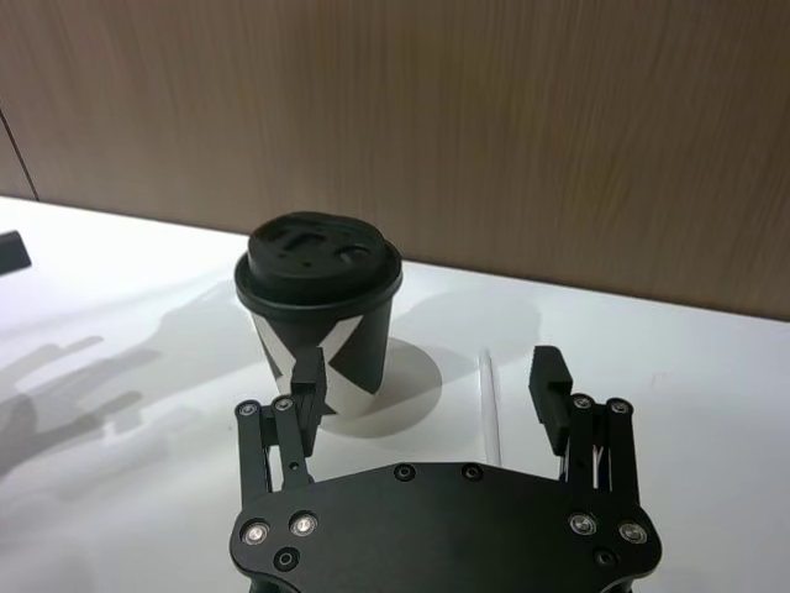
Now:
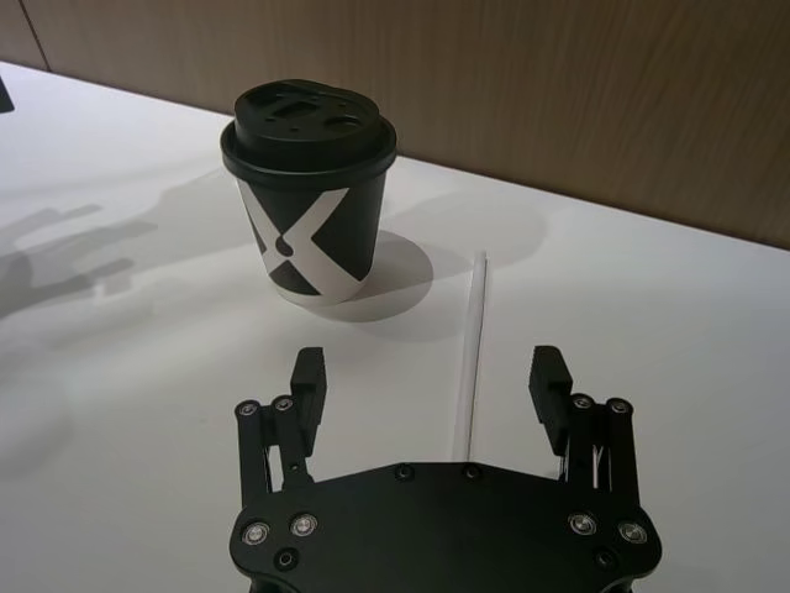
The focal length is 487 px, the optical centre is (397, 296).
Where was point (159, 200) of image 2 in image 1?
[160, 325]
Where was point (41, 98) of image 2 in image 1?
[32, 228]
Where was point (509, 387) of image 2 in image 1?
hidden
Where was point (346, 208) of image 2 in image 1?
[359, 333]
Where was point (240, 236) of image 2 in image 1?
[247, 356]
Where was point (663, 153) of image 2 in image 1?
[639, 242]
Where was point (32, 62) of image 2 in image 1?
[20, 192]
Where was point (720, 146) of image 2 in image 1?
[689, 232]
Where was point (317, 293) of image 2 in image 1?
[334, 412]
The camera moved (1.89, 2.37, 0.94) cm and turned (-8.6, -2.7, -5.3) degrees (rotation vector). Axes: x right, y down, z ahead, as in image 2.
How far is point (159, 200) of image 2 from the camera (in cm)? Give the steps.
Same point in image 1: (160, 325)
Lens distortion: small
Corrected for the turn = (160, 325) rotated by (8.6, 2.7, 5.3) degrees = (188, 231)
Disparity in y = 231 − 200 = 31 px
Pixels from centre = 231 − 296 = -65 px
Depth = (focal length × move down − pixels from centre × move ahead) / disparity = (487 × 2.37 − (-65) × 0.94) / 31 = (1154.19 − (-61.1)) / 31 = 1215.29 / 31 = 39.2 cm
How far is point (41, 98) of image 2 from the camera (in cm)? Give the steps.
Same point in image 1: (32, 228)
Lens distortion: small
Corrected for the turn = (32, 228) rotated by (8.6, 2.7, 5.3) degrees = (65, 122)
Disparity in x = 65 − 41 = 24 px
Pixels from centre = 65 − 397 = -332 px
Depth = (focal length × move right − pixels from centre × move ahead) / disparity = (487 × 1.89 − (-332) × 0.94) / 24 = (920.43 − (-312.08)) / 24 = 1232.51 / 24 = 51.4 cm
